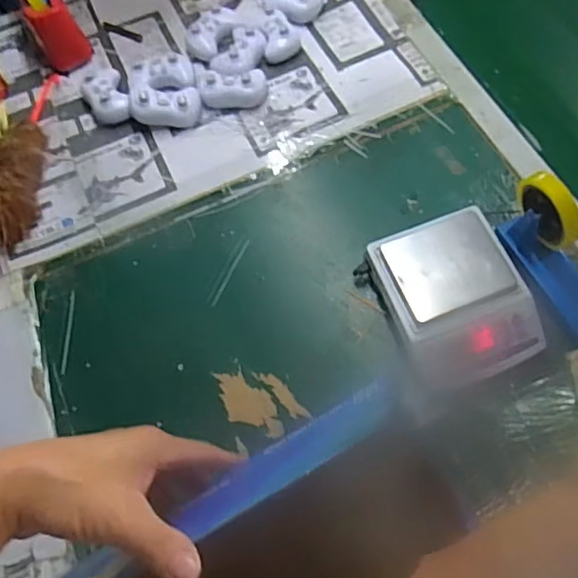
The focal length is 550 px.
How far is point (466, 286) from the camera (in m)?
0.68
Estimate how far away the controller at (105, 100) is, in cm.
93.0
